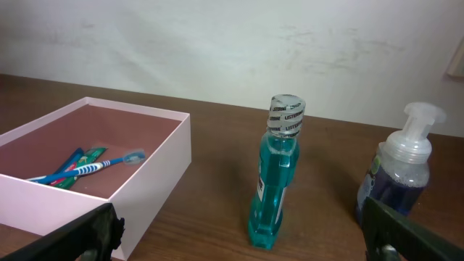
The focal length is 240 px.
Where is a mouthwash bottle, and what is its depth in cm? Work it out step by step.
Position in the image: (279, 148)
Edges: (258, 168), (294, 174)
Size in pixels = √((294 − 258)² + (174 − 168)²) = 36 px
True size ≈ 3.4 cm
Distance = focal length × true size / size in pixels = 240 × 3.4 / 36 = 22.7 cm
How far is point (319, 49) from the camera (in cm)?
53.4
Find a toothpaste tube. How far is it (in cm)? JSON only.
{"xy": [65, 182], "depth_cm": 32.4}
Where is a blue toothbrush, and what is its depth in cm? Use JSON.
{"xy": [134, 158], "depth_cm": 39.0}
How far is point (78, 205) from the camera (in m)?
0.22
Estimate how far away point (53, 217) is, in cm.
24.4
